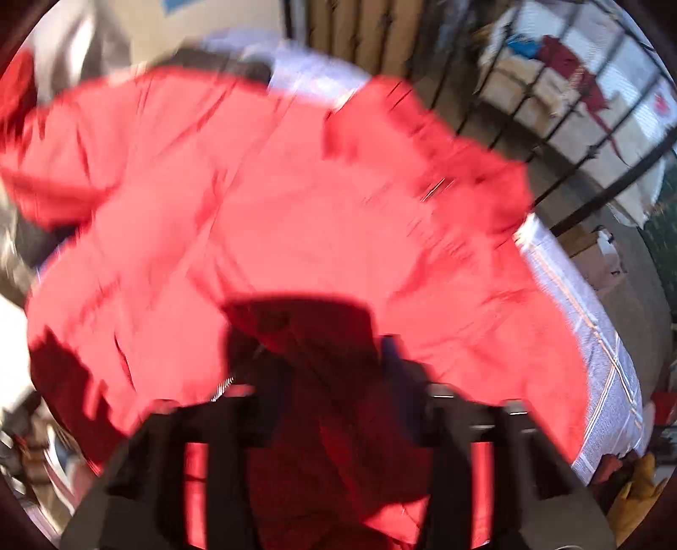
| the point at [218, 83] camera distance (millimetres) | 194 |
| the point at [400, 285] distance from lens (millimetres) | 196 |
| camera-to-point at [146, 193] distance (millimetres) | 167 |
| depth of the point at [293, 427] (millimetres) | 148 |
| the point at [147, 336] to the point at [365, 247] dist (millimetres) | 181 |
| Distance (the point at [146, 193], the point at [400, 285]) (millimetres) | 224 |
| measured depth of the point at [429, 277] (millimetres) | 203 |
